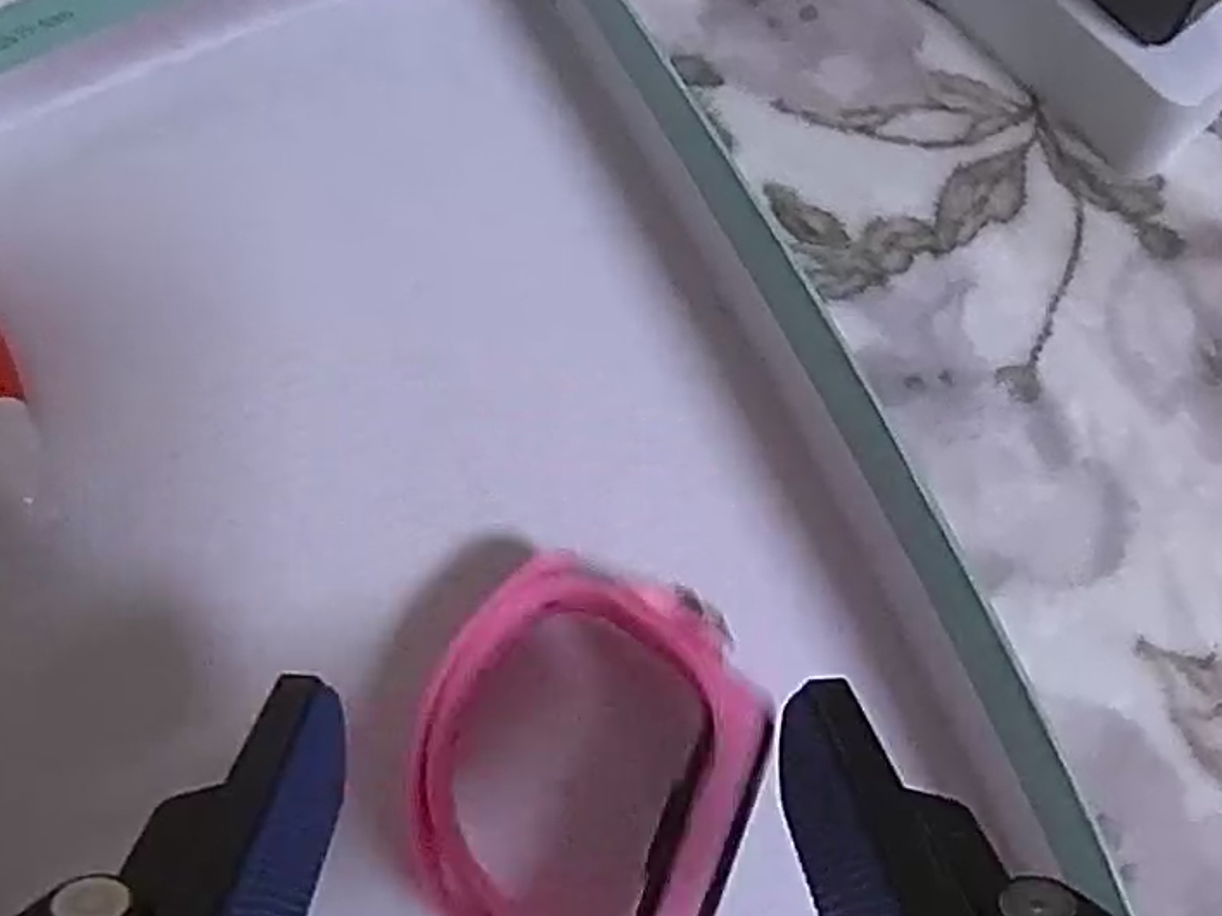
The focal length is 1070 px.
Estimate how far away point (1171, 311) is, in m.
0.200
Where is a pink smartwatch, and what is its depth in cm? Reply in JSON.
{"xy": [700, 830], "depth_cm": 13.9}
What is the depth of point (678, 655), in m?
0.155
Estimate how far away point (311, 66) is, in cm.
22.0
